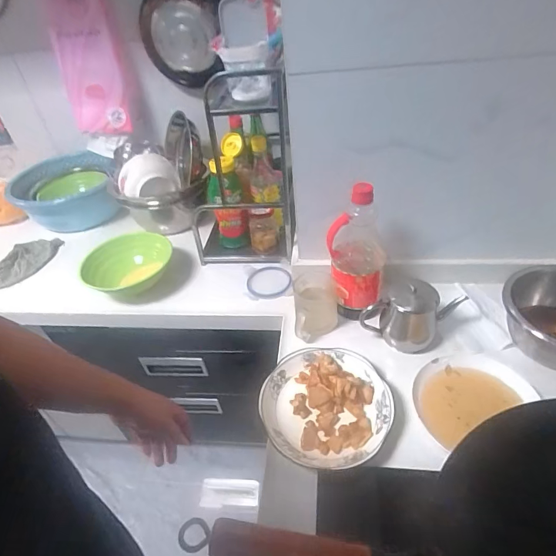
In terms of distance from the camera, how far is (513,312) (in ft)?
2.050

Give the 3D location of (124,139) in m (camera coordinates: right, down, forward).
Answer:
(-0.430, -0.387, 1.052)

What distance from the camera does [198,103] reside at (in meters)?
1.074

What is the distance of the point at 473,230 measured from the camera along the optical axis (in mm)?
757

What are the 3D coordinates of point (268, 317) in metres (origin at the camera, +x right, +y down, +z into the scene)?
(-0.019, 0.080, 0.768)

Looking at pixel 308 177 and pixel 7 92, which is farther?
pixel 7 92

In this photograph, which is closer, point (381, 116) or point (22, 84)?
point (381, 116)

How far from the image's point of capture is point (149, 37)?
94.0 cm

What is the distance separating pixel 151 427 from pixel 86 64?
3.104 ft

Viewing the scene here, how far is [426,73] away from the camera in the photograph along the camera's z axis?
532mm

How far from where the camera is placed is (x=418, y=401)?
553 mm

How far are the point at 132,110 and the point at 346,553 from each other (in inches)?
44.52

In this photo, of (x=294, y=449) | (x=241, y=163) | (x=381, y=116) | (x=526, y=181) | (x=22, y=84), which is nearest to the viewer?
(x=294, y=449)

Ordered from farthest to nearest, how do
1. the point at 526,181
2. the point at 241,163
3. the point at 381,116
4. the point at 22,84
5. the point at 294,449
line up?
the point at 22,84, the point at 241,163, the point at 526,181, the point at 381,116, the point at 294,449

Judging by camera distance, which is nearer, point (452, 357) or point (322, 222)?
point (452, 357)

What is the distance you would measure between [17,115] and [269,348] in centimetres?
104.5

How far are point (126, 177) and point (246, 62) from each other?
44.1 centimetres

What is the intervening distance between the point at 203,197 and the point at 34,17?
2.047 feet

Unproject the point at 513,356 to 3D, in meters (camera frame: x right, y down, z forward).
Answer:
(0.408, 0.136, 0.650)

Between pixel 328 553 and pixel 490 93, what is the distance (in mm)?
632

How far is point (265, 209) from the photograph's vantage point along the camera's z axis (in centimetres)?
80.3

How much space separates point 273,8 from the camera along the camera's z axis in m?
0.776

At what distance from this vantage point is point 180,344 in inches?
35.63
